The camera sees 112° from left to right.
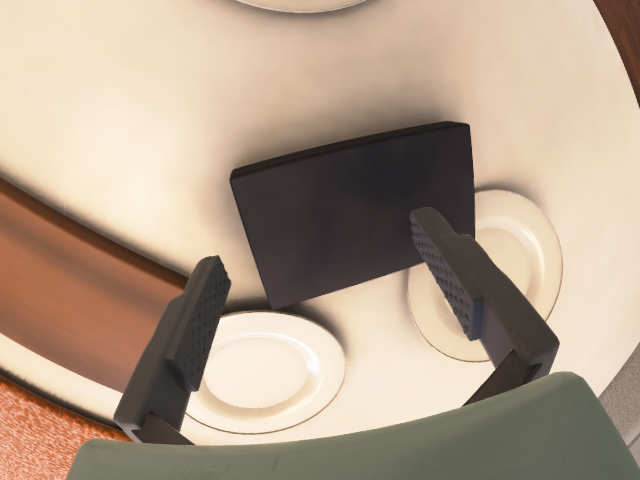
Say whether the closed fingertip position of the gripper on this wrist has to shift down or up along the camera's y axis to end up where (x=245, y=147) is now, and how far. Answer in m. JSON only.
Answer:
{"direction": "up", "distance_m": 0.048}

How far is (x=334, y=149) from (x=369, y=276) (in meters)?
0.067

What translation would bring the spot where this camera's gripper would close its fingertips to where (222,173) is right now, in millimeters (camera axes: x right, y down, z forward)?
(-46, -36, 16)

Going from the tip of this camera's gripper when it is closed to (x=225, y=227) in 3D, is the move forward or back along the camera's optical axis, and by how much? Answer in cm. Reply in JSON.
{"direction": "forward", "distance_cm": 2.7}

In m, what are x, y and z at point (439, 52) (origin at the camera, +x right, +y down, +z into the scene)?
(0.066, -0.103, 0.151)

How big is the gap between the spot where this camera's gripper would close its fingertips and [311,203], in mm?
22

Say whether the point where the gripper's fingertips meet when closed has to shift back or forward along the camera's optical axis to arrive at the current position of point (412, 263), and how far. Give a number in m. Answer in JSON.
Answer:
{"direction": "forward", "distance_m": 0.033}

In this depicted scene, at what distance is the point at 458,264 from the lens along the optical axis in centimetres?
8.9

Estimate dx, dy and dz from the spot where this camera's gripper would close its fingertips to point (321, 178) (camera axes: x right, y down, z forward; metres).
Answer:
(0.002, -0.030, 0.005)

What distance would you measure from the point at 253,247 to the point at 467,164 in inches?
4.49

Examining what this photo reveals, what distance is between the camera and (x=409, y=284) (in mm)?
199

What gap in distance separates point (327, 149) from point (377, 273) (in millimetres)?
68

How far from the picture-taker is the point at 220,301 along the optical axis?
124mm

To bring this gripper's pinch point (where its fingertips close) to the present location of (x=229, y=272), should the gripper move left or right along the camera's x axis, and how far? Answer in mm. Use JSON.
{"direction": "left", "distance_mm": 48}

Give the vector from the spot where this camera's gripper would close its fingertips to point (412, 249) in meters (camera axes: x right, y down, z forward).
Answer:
(0.049, 0.001, 0.030)

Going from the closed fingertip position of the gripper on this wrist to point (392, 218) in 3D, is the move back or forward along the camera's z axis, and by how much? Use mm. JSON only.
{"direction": "forward", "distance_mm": 20}

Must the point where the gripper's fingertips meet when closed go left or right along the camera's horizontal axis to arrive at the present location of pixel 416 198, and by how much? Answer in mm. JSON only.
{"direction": "right", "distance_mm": 49}

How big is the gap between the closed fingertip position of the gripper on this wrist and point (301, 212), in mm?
20

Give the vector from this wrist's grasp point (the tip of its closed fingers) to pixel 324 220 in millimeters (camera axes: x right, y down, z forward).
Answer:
(4, -13, 13)

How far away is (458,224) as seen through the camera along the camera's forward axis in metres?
0.165
